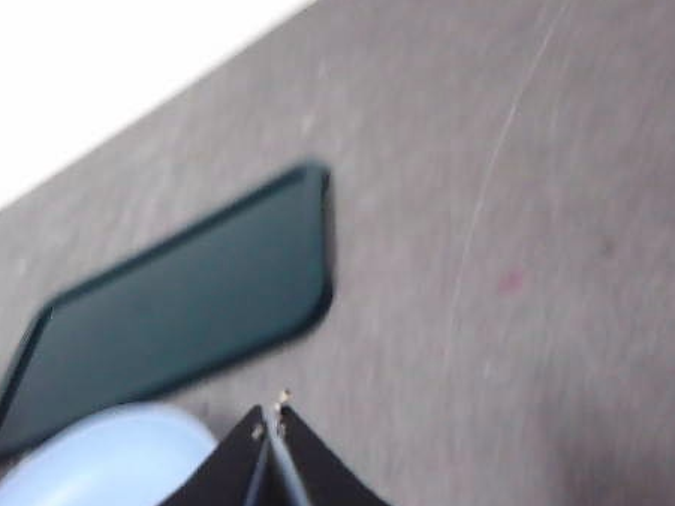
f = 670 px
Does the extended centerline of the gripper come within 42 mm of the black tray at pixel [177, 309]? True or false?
False
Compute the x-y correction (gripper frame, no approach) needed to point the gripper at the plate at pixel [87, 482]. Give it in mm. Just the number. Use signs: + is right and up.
-92, -138
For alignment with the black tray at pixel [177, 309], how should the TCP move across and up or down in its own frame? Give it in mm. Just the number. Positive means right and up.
-57, -85
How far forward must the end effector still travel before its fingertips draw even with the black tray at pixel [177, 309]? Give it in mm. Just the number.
274
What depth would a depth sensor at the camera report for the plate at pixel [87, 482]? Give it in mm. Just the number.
337
